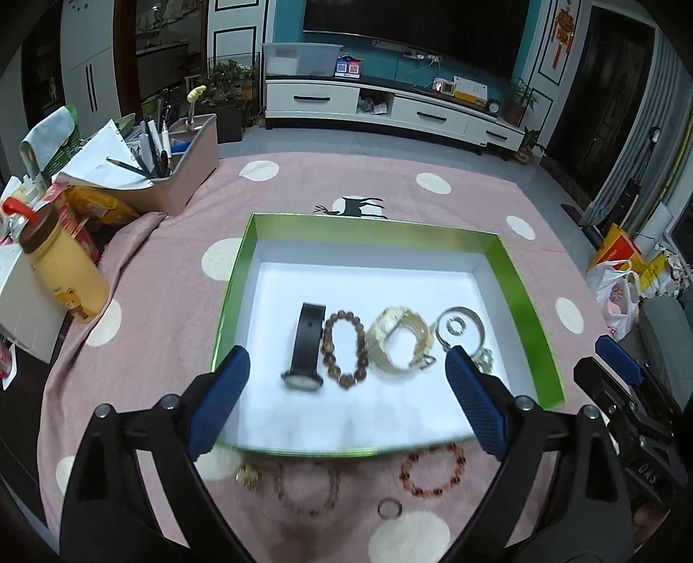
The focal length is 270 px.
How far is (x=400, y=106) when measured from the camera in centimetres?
151.0

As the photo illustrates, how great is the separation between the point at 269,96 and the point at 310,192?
147.1 cm

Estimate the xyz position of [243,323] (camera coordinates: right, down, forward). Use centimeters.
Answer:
(-9.1, 4.3, 22.0)

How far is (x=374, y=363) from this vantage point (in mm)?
224

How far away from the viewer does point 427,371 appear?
23.6cm

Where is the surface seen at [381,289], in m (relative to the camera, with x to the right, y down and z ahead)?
(0.039, 0.017, 0.292)

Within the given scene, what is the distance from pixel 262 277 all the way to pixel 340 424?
171mm

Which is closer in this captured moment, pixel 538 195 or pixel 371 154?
pixel 371 154

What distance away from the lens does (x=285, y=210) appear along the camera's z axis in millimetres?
362

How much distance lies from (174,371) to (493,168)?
2212 mm

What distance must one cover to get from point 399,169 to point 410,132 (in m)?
1.518

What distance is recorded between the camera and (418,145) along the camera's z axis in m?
1.696

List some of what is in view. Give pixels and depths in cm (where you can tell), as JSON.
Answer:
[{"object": "shallow green box", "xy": [520, 303], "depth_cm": 23.0}, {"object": "paler bead bracelet", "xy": [308, 490]}, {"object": "brown bead bracelet", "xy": [344, 349]}, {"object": "cream watch", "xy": [401, 342], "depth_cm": 25.4}, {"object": "black watch", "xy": [306, 347], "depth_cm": 18.9}, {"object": "silver bangle", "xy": [459, 325]}]

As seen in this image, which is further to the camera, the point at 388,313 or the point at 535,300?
the point at 535,300

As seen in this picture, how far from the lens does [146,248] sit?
0.284 m

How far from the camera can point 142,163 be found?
0.264m

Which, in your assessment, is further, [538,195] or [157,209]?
[538,195]

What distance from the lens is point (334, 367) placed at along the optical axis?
8.78 inches
